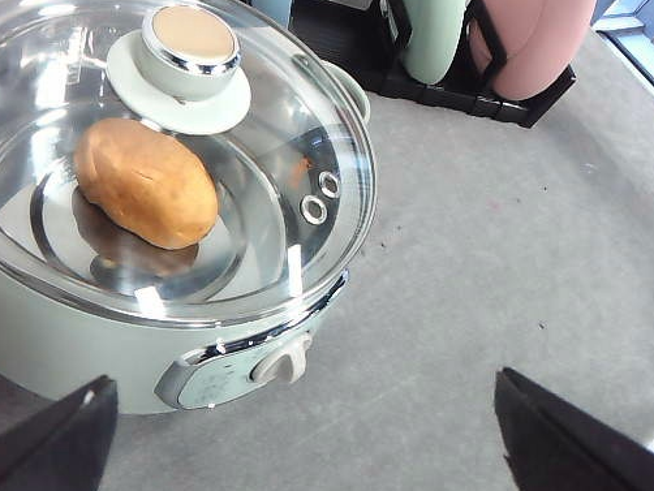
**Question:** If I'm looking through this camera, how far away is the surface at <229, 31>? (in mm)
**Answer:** 290 mm

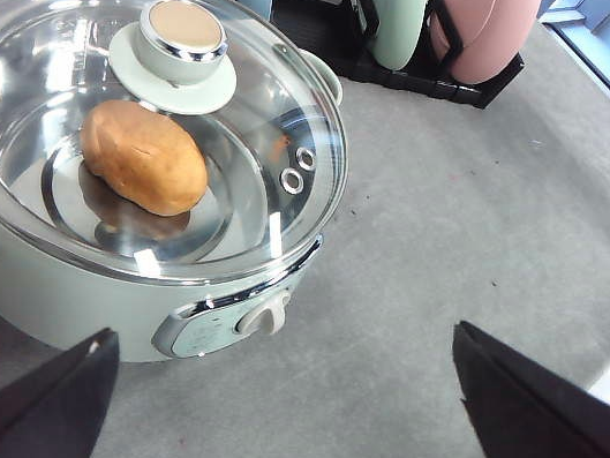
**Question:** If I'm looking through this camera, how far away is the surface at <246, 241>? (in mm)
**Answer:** 403 mm

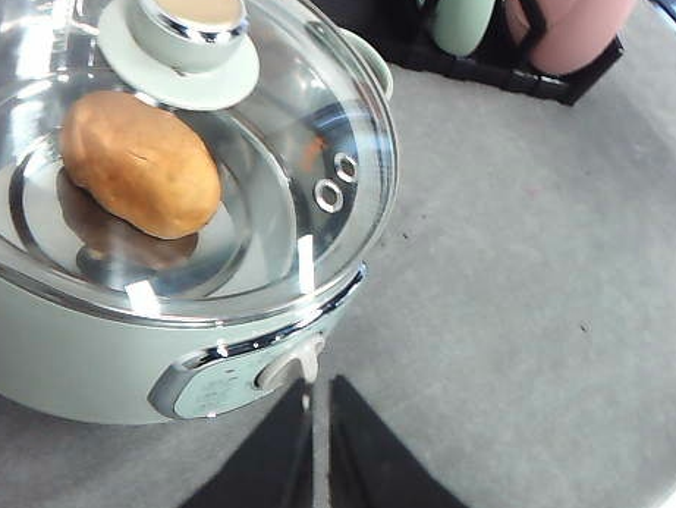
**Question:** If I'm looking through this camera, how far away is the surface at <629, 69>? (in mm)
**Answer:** 825 mm

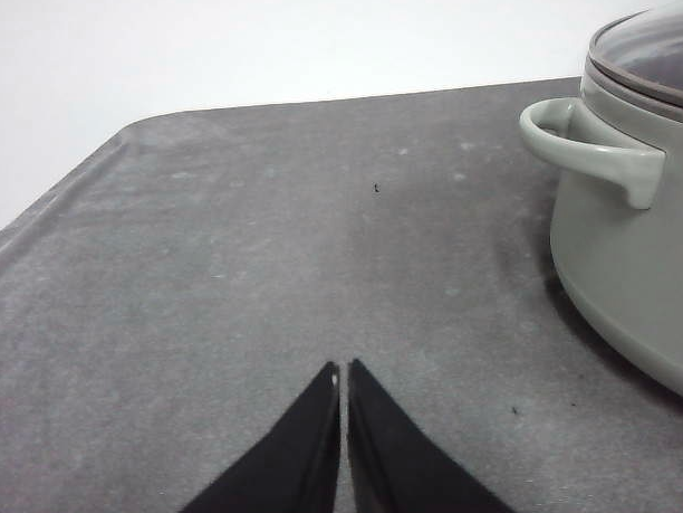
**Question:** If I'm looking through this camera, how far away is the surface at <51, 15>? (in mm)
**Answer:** 683 mm

